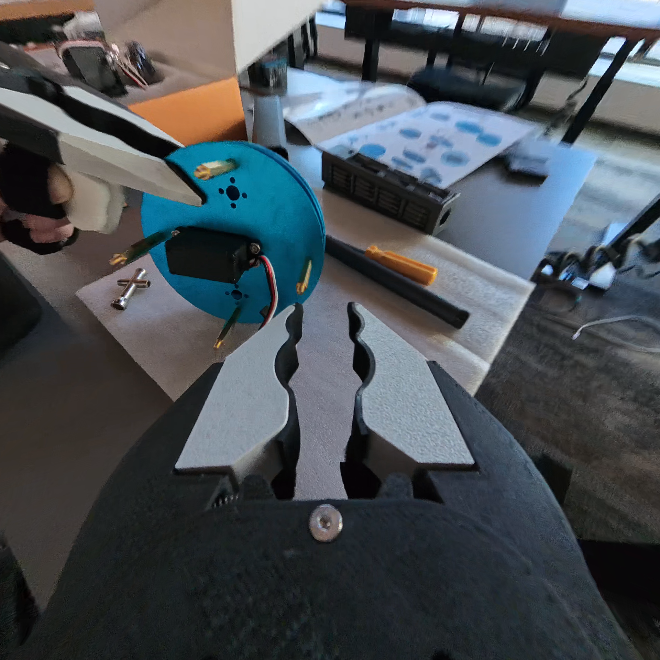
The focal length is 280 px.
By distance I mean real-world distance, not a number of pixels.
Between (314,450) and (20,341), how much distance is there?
24.9 cm

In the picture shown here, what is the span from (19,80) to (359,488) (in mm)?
297

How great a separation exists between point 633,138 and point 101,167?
11.397ft

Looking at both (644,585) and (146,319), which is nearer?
(146,319)

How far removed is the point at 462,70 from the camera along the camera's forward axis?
144.6 cm

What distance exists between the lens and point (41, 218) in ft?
0.610

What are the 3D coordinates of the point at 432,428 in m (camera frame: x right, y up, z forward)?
(0.026, -0.026, 0.072)

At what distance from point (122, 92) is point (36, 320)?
32.0cm

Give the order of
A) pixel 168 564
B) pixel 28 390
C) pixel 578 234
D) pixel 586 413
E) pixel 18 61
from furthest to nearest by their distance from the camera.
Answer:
1. pixel 578 234
2. pixel 586 413
3. pixel 28 390
4. pixel 18 61
5. pixel 168 564

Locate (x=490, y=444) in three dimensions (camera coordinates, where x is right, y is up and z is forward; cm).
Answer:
(3.9, -2.8, 6.8)

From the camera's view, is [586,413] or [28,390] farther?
[586,413]

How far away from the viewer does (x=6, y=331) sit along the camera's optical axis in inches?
8.06

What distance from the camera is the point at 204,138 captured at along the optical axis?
36.1cm

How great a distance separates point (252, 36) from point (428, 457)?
509 millimetres

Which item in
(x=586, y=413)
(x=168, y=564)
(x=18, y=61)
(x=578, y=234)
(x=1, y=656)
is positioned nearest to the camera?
(x=168, y=564)

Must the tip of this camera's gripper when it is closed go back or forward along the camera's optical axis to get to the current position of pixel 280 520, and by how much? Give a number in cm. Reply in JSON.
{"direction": "back", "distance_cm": 10.3}

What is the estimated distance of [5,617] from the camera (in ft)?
0.447

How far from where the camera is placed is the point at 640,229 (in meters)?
1.179

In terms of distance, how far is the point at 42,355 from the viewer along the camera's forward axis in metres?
0.213

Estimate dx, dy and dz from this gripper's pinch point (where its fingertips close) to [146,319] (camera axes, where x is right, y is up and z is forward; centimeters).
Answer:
(-15.3, -0.4, 8.0)

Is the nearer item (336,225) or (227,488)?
(227,488)

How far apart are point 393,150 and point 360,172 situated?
0.148m

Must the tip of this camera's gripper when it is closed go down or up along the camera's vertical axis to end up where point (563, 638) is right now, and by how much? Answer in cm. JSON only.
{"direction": "down", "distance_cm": 5.6}

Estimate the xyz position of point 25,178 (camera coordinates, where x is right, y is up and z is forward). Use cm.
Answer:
(-16.2, 8.1, 14.7)

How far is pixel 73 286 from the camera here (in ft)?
0.838

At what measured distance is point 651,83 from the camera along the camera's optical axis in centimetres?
192.6

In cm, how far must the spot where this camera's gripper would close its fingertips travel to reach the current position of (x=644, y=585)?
62.2
